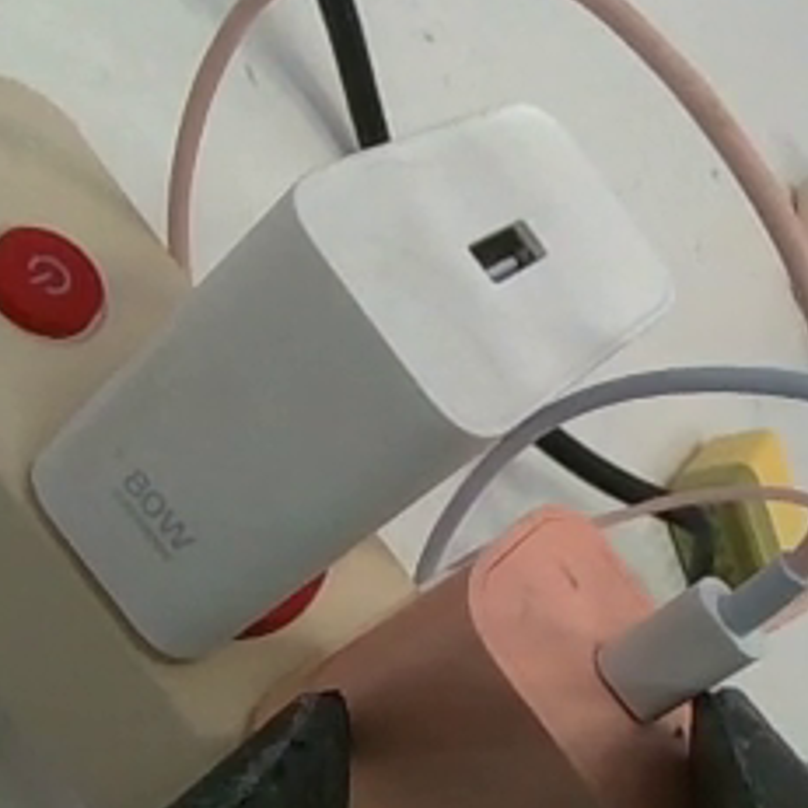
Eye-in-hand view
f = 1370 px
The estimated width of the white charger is 0.029 m.
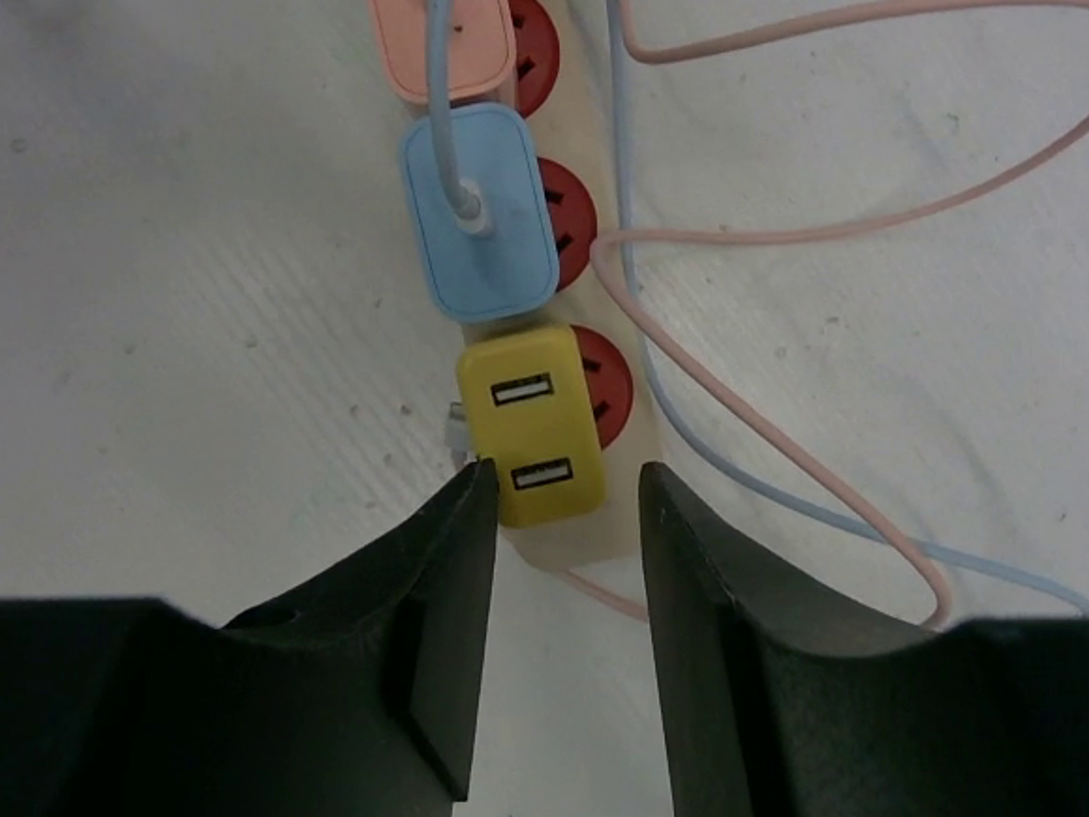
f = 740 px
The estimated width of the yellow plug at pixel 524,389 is 0.024 m.
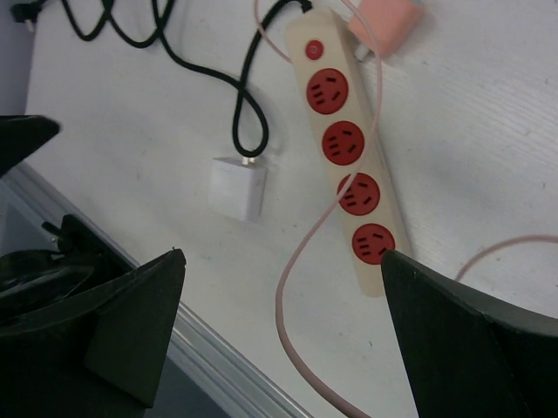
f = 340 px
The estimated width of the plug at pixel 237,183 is 0.055 m.
